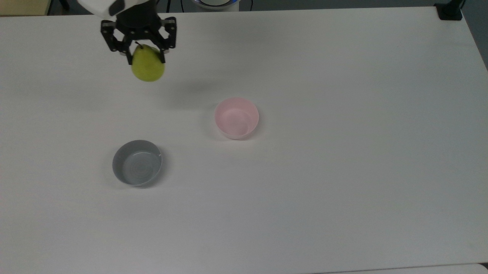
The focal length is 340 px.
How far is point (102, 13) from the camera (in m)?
0.517
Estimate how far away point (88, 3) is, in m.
0.518
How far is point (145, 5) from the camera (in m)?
0.578
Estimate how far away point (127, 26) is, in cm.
60.2
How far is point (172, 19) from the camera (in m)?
0.654
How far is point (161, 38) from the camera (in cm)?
69.4
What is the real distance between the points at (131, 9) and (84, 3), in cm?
7.5
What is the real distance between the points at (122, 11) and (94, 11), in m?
0.064
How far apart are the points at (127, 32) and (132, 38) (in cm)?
1.4
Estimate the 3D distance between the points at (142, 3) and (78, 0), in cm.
9.8
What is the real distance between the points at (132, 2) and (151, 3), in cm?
5.0
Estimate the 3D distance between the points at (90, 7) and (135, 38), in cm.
14.2
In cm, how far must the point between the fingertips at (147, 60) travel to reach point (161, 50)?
4.9
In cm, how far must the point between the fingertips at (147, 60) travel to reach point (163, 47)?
6.2
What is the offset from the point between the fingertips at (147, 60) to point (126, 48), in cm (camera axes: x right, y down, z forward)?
-2.7, -1.2, -5.5
